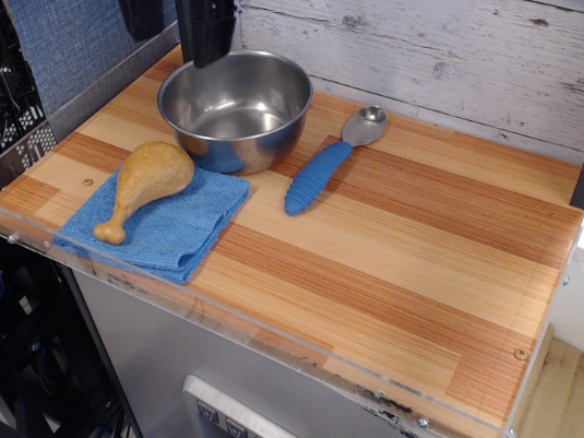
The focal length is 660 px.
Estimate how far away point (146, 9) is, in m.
0.431
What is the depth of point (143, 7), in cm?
42.8
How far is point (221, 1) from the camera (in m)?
0.383
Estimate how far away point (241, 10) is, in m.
0.389
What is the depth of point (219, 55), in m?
0.420
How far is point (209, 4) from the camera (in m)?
0.379
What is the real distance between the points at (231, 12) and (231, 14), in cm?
0.1
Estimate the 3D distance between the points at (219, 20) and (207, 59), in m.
0.026
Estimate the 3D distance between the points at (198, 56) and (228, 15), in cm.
3.5
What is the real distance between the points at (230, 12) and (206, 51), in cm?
3.1
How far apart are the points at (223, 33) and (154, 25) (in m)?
0.059
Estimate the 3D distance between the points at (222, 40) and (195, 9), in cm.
3.5
